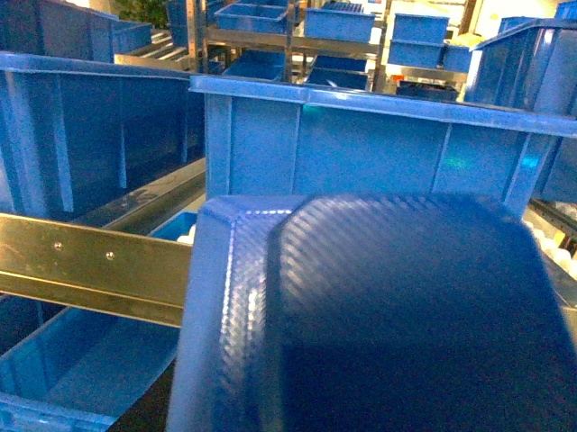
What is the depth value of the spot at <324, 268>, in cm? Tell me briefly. The spot at <324, 268> has a depth from the camera of 6.0 cm.
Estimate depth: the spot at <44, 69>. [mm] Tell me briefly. Relative to the camera, the spot at <44, 69> sits at a depth of 310 mm.
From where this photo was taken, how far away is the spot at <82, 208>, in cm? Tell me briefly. The estimated depth of the spot at <82, 208> from the camera is 39.5 cm.
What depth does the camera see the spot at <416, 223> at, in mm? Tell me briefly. The depth of the spot at <416, 223> is 66 mm.
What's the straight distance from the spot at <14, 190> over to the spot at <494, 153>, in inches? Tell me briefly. The distance separating the spot at <14, 190> and the spot at <494, 153> is roughly 18.0 in.
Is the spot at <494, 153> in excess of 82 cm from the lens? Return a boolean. false
